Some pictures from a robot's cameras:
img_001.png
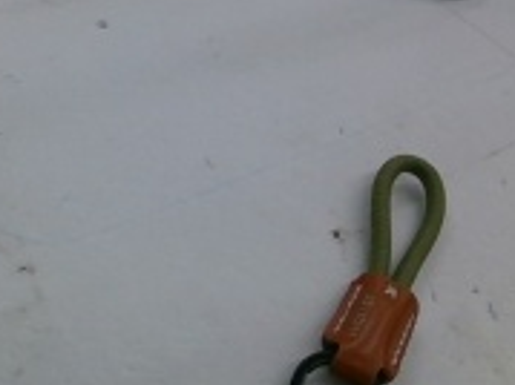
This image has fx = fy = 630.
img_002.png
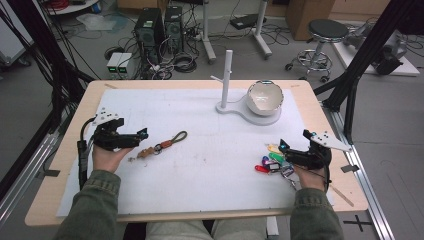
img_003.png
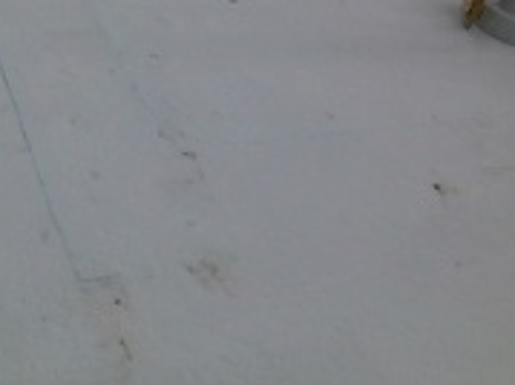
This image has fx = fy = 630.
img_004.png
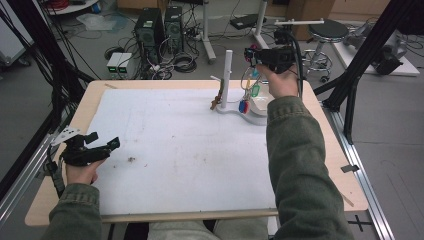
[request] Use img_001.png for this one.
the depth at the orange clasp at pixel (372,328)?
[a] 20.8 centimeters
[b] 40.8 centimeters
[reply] a
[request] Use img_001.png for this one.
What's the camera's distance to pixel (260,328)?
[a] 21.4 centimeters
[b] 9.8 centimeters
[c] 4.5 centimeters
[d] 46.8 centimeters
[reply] a
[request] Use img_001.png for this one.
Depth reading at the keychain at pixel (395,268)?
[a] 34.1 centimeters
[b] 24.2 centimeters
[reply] b
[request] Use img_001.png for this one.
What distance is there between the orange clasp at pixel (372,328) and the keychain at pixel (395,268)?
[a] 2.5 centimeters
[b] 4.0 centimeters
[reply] b
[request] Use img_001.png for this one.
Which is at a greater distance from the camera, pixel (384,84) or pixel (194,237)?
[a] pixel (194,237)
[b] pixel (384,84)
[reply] b
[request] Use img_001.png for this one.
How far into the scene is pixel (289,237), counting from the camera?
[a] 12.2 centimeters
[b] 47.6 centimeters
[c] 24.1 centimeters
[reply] c
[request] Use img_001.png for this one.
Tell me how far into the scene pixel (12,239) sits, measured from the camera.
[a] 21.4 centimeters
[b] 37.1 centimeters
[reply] a
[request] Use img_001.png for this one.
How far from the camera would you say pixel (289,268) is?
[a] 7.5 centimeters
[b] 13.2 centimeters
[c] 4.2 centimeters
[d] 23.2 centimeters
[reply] d
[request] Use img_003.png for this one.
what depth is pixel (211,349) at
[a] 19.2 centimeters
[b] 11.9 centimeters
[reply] a
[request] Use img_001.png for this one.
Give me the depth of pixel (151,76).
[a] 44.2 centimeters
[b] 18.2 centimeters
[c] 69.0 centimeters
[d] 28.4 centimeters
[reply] d
